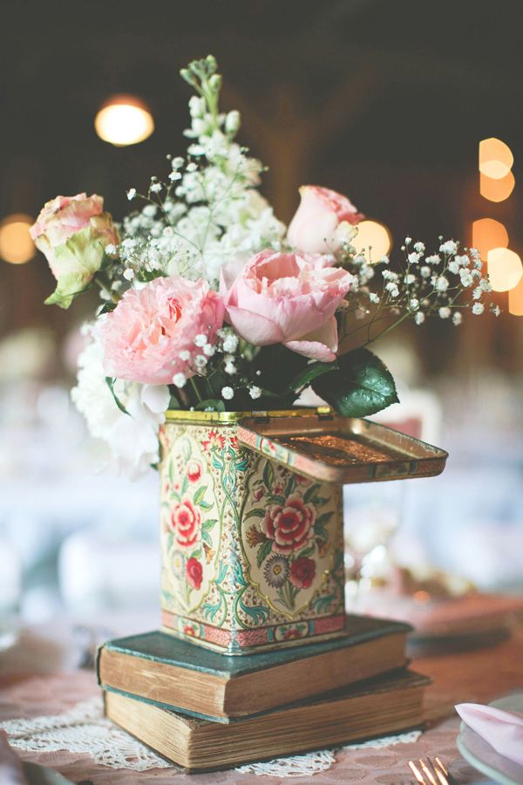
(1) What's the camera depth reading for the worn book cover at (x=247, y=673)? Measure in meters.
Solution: Approx. 0.807 m
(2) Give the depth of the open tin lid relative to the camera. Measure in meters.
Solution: Approx. 0.824 m
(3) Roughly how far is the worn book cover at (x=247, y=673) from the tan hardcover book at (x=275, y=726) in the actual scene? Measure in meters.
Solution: Approx. 0.049 m
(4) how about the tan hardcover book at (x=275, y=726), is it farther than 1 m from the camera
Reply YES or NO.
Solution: NO
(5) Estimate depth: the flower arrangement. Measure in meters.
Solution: Approx. 0.804 m
